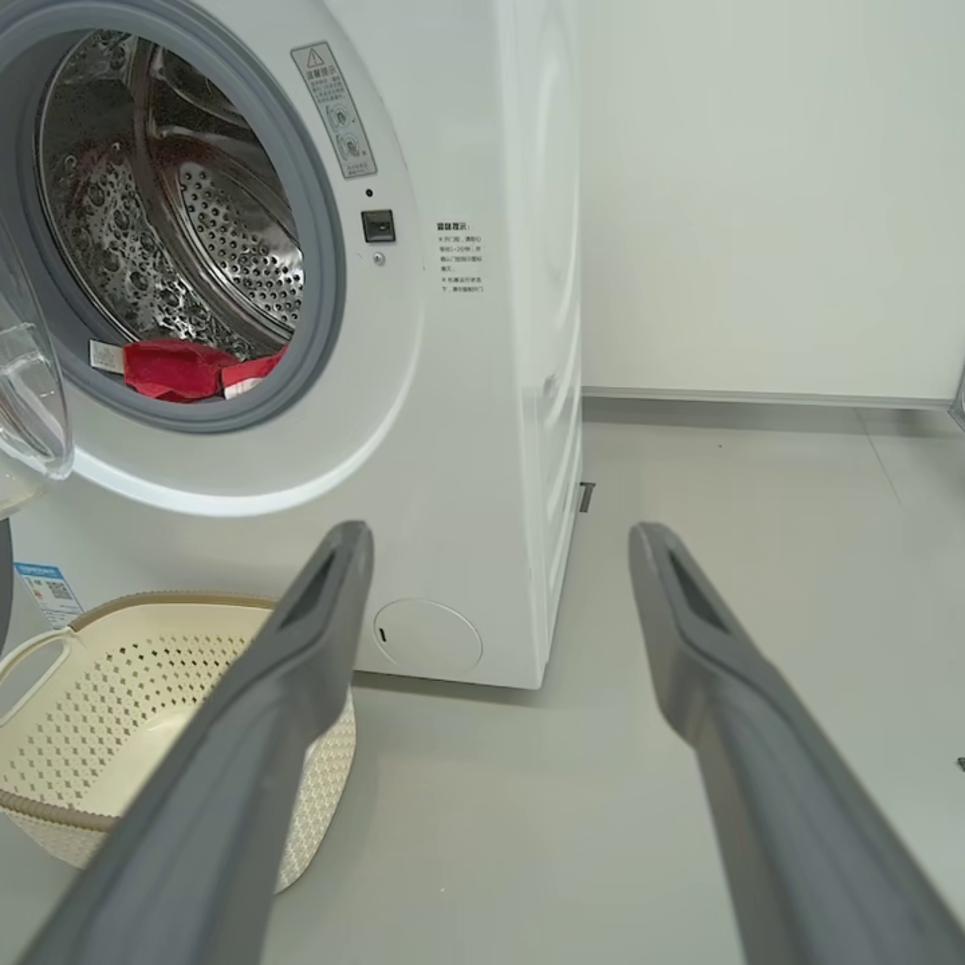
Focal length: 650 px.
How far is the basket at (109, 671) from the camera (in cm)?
56.7
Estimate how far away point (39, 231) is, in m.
0.546
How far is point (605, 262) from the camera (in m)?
1.020
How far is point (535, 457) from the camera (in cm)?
55.1
